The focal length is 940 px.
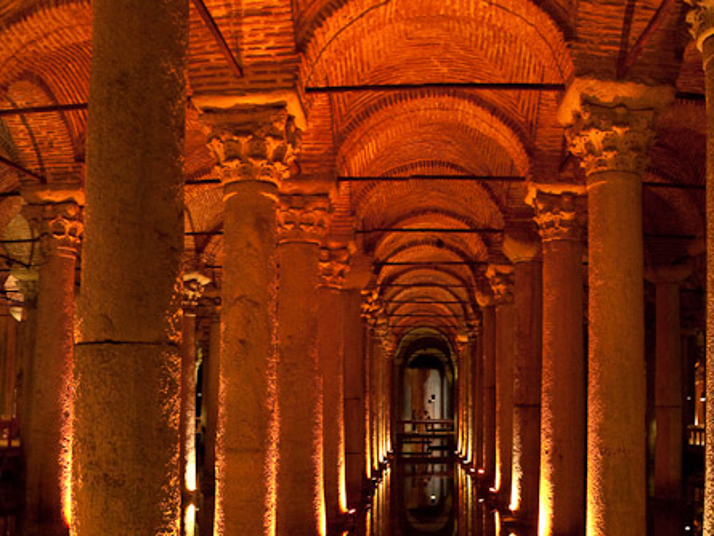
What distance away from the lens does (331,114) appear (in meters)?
12.2

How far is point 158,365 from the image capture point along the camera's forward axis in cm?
486

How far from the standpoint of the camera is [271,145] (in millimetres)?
8737

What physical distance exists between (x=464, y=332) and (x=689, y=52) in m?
24.4

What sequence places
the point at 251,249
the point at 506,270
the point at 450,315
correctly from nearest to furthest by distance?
the point at 251,249
the point at 506,270
the point at 450,315

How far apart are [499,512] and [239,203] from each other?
10708mm

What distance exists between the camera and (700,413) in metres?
28.0

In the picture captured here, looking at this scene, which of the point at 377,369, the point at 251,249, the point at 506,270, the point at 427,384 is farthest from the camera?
the point at 427,384

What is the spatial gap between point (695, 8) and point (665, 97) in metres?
3.64

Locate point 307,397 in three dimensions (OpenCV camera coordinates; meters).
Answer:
(-0.55, 1.46, 10.57)

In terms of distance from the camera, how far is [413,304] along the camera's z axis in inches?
1460

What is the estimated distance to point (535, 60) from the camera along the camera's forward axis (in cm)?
1197

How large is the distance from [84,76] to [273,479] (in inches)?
273

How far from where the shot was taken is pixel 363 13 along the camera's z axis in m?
10.3

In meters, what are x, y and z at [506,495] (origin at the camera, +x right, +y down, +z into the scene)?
(2.94, 4.46, 18.03)

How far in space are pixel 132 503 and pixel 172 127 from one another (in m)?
1.93

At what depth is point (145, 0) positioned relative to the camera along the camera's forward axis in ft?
16.6

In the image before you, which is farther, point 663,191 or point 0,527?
point 663,191

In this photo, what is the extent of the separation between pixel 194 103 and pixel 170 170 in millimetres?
4142

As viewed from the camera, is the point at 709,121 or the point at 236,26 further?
the point at 236,26

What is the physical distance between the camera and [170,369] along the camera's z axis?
4931mm

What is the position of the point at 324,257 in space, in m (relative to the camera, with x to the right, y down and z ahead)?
(-0.48, -0.15, 14.90)
